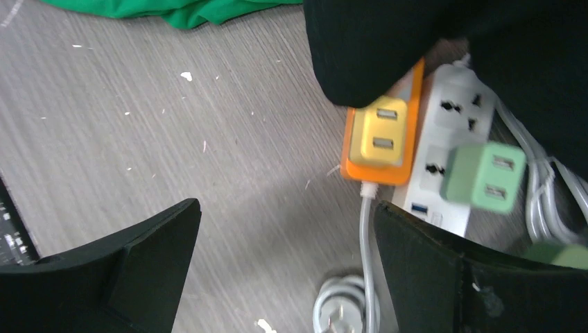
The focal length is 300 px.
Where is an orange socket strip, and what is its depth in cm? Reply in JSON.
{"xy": [392, 175], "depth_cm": 22.2}
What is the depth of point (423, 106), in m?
0.23
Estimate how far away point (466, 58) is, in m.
0.25
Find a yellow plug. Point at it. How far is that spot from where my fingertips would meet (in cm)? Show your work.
Where the fingertips would meet: pixel (284, 206), depth ~ 14.9 cm
Yellow plug: pixel (378, 133), depth ~ 18.1 cm
Forward = object depth - fingertip depth = 18.1 - 14.9 = 3.2 cm
Right of the fingertips ~ 5.7 cm
Down from the fingertips ~ -4.0 cm
Total distance = sqrt(forward**2 + right**2 + down**2) = sqrt(3.2**2 + 5.7**2 + (-4.0)**2) = 7.7 cm
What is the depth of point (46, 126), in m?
0.27
